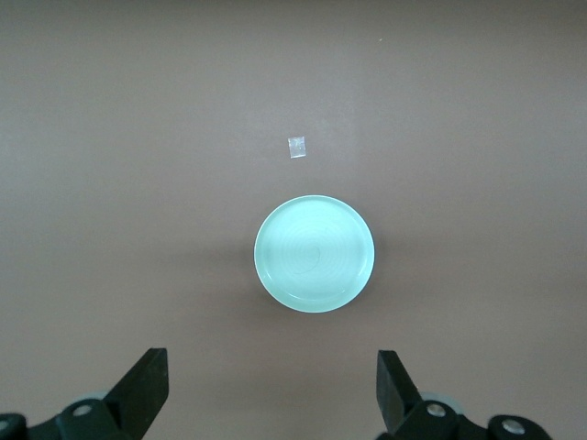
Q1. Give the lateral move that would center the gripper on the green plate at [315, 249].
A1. Right: 3.9 centimeters.

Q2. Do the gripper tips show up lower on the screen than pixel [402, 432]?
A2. No.

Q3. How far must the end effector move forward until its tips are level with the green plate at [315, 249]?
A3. 39.6 centimeters.

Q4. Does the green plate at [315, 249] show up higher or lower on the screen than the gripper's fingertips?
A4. Higher.

